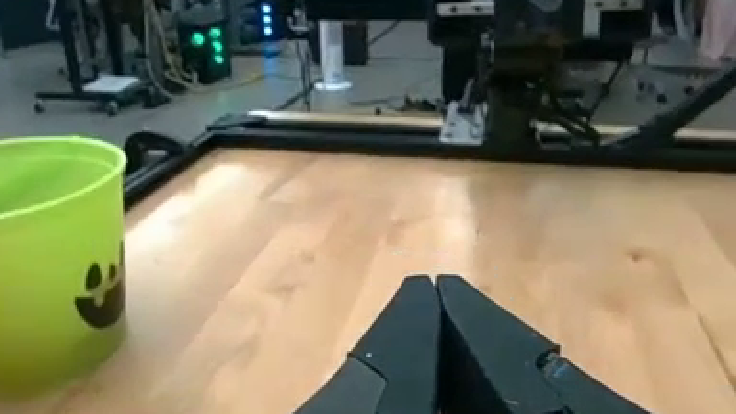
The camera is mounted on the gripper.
Please tell me the depth of pixel (207, 303) as seen from the camera.
Answer: 45 centimeters
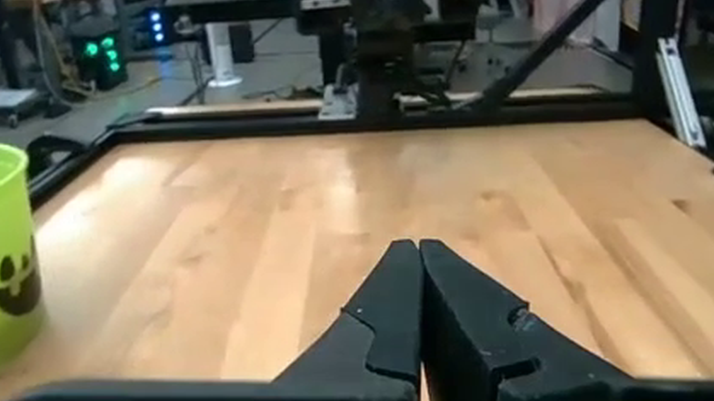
Please tell me the depth of pixel (520, 289) as seen from the camera.
Answer: 40 centimeters
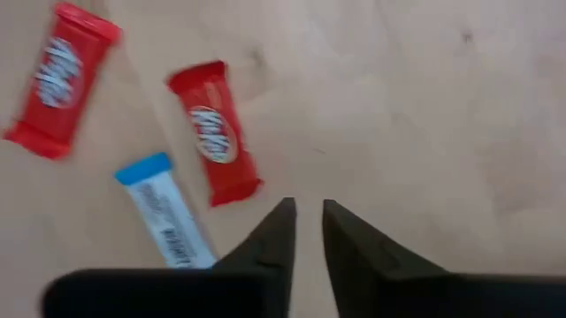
Please tell me the depth of pixel (535, 238) as seen from the camera.
Answer: 20 centimeters
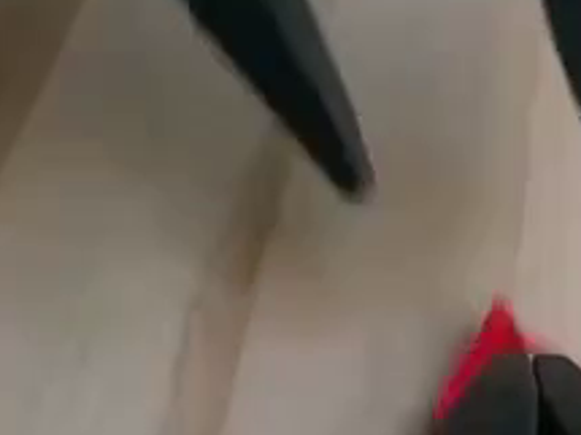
Please tell me the depth of pixel (371, 430) as seen from the camera.
Answer: 14 centimeters
